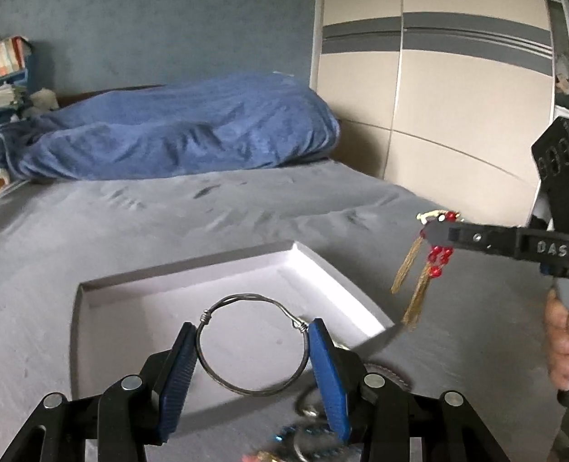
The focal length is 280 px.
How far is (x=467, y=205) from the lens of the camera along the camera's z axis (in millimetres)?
1146

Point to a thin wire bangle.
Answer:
(254, 387)

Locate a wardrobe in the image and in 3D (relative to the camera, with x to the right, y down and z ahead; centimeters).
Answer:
[436, 95], at (79.3, -71.0, 117.0)

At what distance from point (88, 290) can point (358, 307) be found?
308mm

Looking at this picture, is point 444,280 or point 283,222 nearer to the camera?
point 444,280

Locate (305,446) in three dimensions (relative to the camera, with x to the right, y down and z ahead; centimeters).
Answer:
(2.1, 16.1, 16.5)

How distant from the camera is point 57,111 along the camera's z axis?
877 millimetres

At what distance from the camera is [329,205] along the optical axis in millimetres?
676

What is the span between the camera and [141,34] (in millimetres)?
1212

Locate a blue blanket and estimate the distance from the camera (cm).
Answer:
[181,127], 90.9 cm

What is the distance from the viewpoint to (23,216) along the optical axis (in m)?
0.456

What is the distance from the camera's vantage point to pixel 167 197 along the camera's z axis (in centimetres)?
61.9

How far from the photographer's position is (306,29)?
68.71 inches

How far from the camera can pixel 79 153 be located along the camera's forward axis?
2.400ft

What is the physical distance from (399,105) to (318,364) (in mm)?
1644

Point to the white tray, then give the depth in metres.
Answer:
(186, 277), 0.321 metres

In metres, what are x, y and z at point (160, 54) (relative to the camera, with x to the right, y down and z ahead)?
(-0.707, -1.102, 1.337)

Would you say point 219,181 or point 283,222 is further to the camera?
point 219,181

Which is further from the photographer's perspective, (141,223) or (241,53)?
(241,53)

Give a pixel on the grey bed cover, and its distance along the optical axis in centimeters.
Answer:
[26, 323], 21.2 centimeters

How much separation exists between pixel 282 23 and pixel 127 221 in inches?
75.47

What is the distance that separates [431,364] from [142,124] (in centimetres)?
108.5
